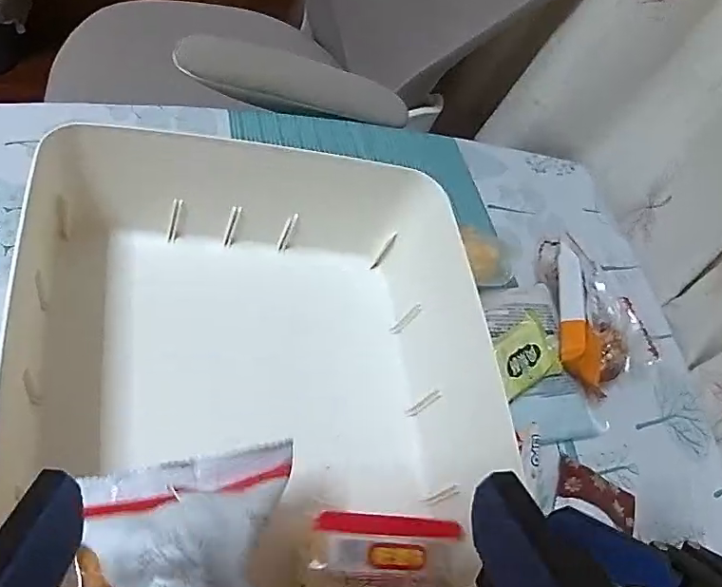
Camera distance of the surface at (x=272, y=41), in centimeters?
89.3 centimeters

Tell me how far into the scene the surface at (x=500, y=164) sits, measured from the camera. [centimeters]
58.3 centimeters

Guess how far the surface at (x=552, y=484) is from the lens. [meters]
0.391 meters

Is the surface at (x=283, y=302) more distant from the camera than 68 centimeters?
No

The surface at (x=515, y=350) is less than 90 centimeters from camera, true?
Yes

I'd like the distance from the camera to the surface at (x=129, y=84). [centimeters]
71.7 centimeters

